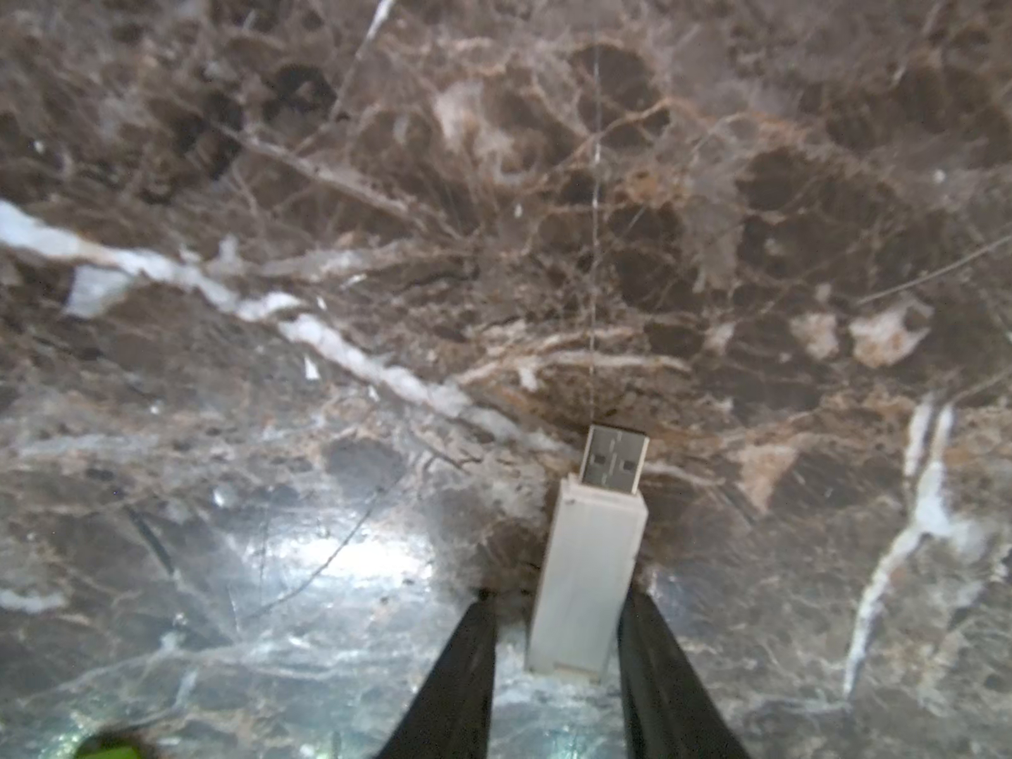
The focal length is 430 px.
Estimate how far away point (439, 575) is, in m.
0.095
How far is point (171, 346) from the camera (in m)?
0.083
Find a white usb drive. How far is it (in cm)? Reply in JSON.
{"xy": [601, 507], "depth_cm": 8.5}
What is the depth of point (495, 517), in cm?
9.3
